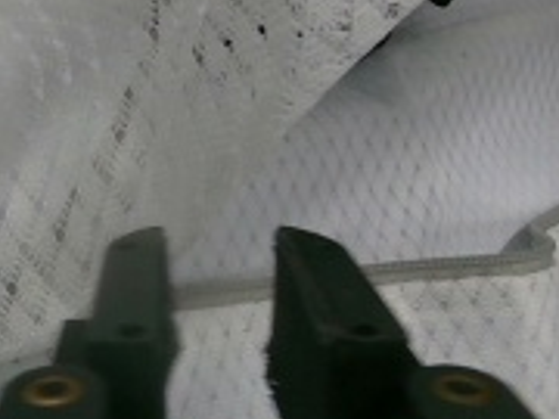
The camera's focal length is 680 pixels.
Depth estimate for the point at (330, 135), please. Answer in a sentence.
It's roughly 20.3 cm from the lens.
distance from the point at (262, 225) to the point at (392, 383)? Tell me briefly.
Estimated: 10.6 cm.
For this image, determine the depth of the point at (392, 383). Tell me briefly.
About 7.9 cm.
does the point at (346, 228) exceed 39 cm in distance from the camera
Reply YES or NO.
NO
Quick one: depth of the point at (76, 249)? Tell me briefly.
Approximately 12.5 cm.
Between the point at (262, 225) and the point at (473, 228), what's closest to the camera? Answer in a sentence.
The point at (262, 225) is closest.
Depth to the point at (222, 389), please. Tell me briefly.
About 16.1 cm from the camera.
